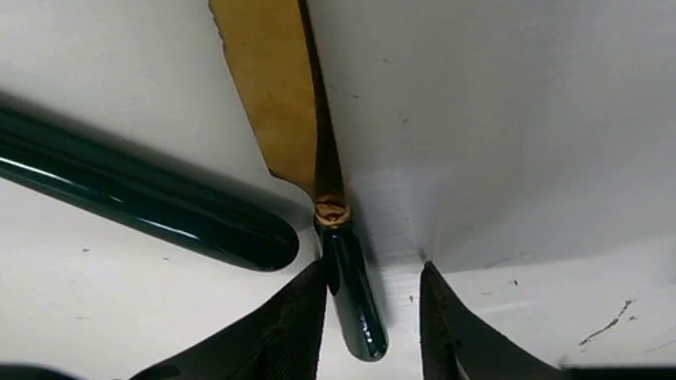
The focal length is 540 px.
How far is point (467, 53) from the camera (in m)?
0.088
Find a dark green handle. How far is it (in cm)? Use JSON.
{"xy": [6, 142], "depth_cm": 9.5}
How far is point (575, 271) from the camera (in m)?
0.154
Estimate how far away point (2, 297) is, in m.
0.160
